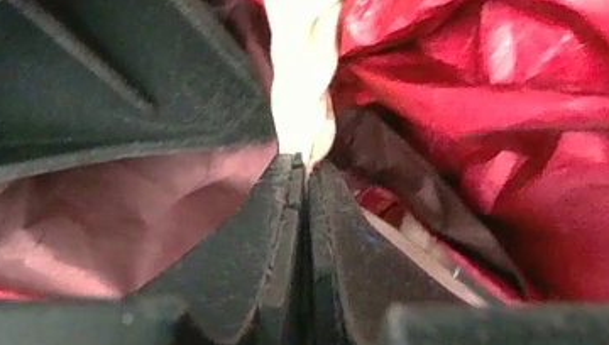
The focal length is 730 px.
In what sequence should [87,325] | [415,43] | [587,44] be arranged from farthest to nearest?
[415,43] → [587,44] → [87,325]

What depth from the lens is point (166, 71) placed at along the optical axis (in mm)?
153

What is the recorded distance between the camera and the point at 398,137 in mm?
156

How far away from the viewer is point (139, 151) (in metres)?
0.160

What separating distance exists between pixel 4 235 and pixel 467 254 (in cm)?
10.9

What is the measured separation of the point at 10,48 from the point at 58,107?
1.7cm

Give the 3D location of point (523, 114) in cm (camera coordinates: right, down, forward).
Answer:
(3.5, -0.9, 11.6)

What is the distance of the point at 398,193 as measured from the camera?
0.160 metres

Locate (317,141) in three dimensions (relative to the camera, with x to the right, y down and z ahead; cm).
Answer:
(0.3, -0.6, 14.3)

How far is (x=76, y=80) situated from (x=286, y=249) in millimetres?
68

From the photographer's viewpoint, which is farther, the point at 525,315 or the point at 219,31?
the point at 219,31

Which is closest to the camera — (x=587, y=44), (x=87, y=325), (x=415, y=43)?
(x=87, y=325)

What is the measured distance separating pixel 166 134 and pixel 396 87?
0.183 feet

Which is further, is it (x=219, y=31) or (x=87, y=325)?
(x=219, y=31)

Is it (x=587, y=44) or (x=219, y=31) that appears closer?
(x=587, y=44)

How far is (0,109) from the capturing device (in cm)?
14.1

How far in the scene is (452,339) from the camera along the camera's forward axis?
34 millimetres

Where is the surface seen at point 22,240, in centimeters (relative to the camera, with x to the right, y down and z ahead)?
(-6.8, 1.6, 18.0)

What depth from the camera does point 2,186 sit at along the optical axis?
180mm

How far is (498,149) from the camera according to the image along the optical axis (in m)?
0.142

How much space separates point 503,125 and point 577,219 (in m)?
0.028

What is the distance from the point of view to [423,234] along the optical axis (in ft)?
0.516

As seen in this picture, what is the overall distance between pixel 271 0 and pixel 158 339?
0.378 ft
